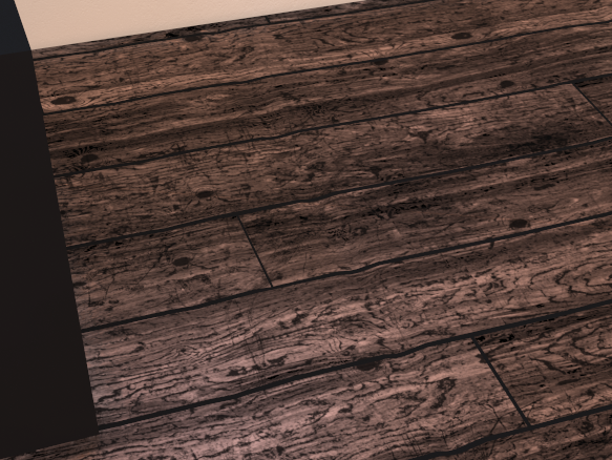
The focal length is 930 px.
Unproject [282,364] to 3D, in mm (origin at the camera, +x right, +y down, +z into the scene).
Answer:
(-40, 234, 1612)

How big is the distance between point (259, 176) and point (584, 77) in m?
0.87

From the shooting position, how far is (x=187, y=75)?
84.5 inches

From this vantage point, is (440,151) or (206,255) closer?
(206,255)

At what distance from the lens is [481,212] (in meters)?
1.91

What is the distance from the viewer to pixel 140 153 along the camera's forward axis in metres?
1.94

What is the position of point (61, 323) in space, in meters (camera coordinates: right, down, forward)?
(-0.32, 0.12, 1.20)

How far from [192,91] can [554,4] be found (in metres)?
1.02

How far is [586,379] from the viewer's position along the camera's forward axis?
1654mm

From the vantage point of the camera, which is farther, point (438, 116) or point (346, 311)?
point (438, 116)

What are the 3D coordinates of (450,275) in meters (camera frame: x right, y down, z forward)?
(0.27, 0.09, 1.79)

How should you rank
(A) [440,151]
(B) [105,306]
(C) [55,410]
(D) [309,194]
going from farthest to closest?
(A) [440,151] → (D) [309,194] → (B) [105,306] → (C) [55,410]

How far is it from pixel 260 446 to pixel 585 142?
1.06m

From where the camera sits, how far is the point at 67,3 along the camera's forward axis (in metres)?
2.10

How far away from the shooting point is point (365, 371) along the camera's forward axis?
1.62 m

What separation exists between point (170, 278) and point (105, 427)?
13.0 inches

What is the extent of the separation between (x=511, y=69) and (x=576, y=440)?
1013 mm

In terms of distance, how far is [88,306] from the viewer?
1.66 metres

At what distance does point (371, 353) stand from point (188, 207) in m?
0.48

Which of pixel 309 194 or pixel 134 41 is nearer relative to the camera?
pixel 309 194

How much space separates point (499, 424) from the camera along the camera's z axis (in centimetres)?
158

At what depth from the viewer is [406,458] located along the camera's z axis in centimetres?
152

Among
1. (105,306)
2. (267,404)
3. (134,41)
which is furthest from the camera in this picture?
(134,41)
